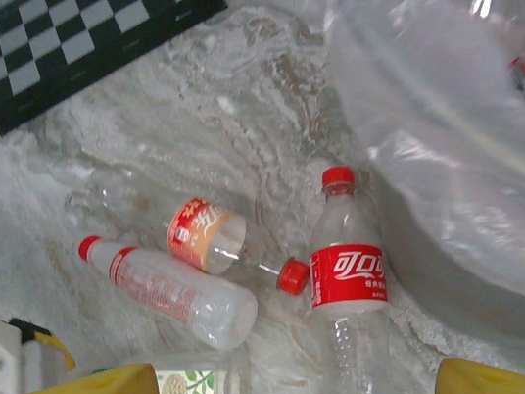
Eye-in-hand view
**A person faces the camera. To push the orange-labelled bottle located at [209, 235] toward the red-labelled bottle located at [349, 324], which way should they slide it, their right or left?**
Left.

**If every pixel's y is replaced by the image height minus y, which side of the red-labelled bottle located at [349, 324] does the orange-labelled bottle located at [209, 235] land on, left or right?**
Left.

